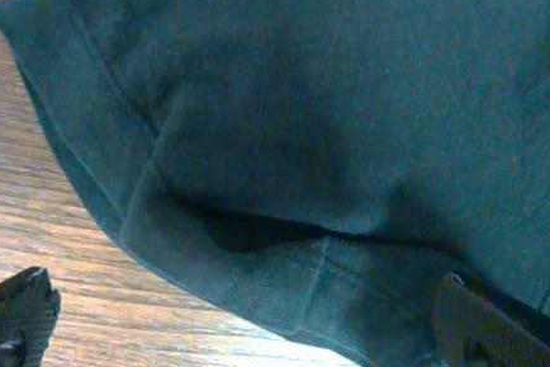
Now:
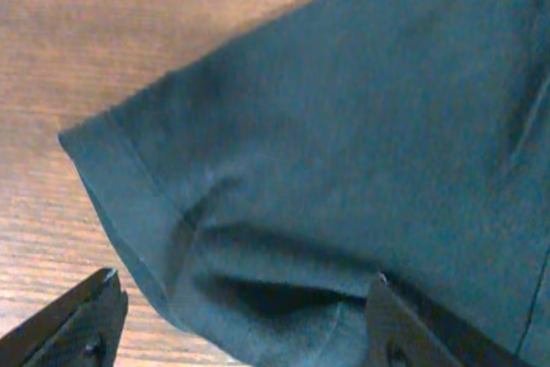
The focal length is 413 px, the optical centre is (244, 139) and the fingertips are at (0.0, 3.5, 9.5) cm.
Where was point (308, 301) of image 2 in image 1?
[288, 233]
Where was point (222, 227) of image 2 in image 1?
[189, 134]
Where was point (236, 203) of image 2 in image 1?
[207, 104]
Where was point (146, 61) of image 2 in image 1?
out of view
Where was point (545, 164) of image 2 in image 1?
out of view
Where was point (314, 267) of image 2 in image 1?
[302, 196]
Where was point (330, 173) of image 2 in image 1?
[329, 78]
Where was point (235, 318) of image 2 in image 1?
[197, 250]
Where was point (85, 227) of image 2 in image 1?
[20, 126]
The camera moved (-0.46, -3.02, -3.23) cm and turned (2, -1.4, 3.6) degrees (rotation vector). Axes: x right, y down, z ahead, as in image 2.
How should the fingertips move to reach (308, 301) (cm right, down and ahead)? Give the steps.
In image 1: (288, 233)
Lens distortion: small
Corrected for the turn = (288, 233) rotated by (-2, 1.4, -3.6) degrees = (305, 245)
Shift in y = 245 − 301 = -56 px
Pixels from centre = 245 − 139 = 106 px
Depth = (focal length × move down − pixels from centre × move ahead) ÷ shift = (413 × (-3.02) − 106 × (-3.23)) ÷ (-56) = (-1247.26 − (-342.38)) ÷ (-56) = -904.88 ÷ (-56) = 16.2 cm
Right of the camera = (x − centre x) × depth ÷ focal length = (308 − 244) × 16.2 ÷ 413 = 2.5 cm
Down from the camera = (y − centre y) × depth ÷ focal length = (301 − 139) × 16.2 ÷ 413 = 6.4 cm
Offset = (right, down, depth) − fingertips = (2.5, 6.4, 16.2) − (0.0, 3.5, 9.5) = (2.5, 2.9, 6.7) cm
Between the fingers? no
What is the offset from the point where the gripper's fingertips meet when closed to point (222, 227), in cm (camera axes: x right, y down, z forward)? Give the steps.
In image 1: (189, 134)
Lens distortion: small
Corrected for the turn = (189, 134) rotated by (-2, 1.4, -3.6) degrees = (199, 152)
Shift in y = 152 − 227 = -75 px
Pixels from centre = 152 − 139 = 13 px
Depth = (focal length × move down − pixels from centre × move ahead) ÷ shift = (413 × (-3.02) − 13 × (-3.23)) ÷ (-75) = (-1247.26 − (-41.99)) ÷ (-75) = -1205.27 ÷ (-75) = 16.1 cm
Right of the camera = (x − centre x) × depth ÷ focal length = (222 − 244) × 16.1 ÷ 413 = -0.9 cm
Down from the camera = (y − centre y) × depth ÷ focal length = (227 − 139) × 16.1 ÷ 413 = 3.4 cm
Offset = (right, down, depth) − fingertips = (-0.9, 3.4, 16.1) − (0.0, 3.5, 9.5) = (-0.9, -0.1, 6.6) cm
Between the fingers? no
